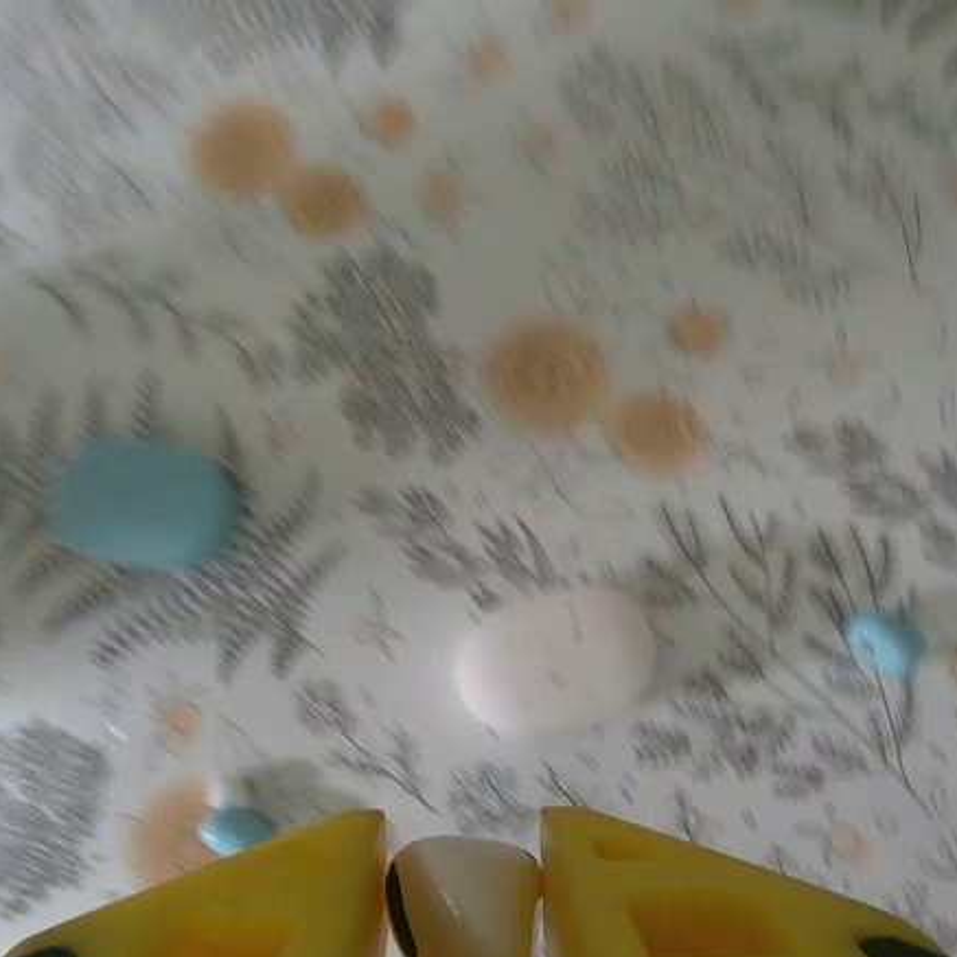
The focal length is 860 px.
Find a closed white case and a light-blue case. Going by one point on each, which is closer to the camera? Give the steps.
Closed white case: at (555, 658), depth ≈ 24.9 cm
Light-blue case: at (141, 504), depth ≈ 27.4 cm
Depths: 24.9 < 27.4
Closer: closed white case
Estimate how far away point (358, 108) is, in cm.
32.1
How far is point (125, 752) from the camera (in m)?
0.285
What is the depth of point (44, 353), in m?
0.316
